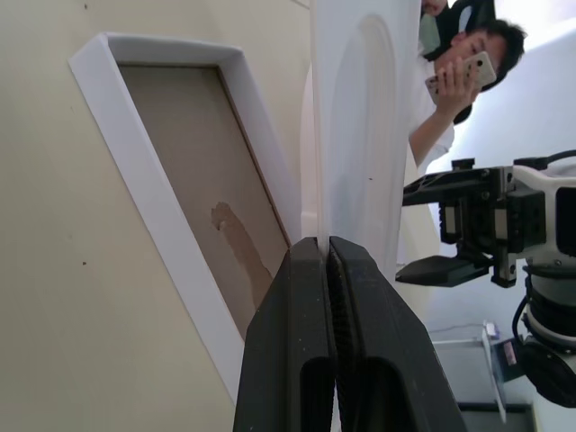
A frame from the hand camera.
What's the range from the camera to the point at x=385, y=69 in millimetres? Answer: About 138 millimeters.
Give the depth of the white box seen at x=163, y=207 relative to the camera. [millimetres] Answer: About 145 millimeters.
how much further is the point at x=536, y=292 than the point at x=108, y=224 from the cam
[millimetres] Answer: About 152 millimeters.
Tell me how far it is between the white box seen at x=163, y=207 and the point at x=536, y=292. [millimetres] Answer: About 297 millimeters.
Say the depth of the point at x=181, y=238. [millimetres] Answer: About 147 millimeters.
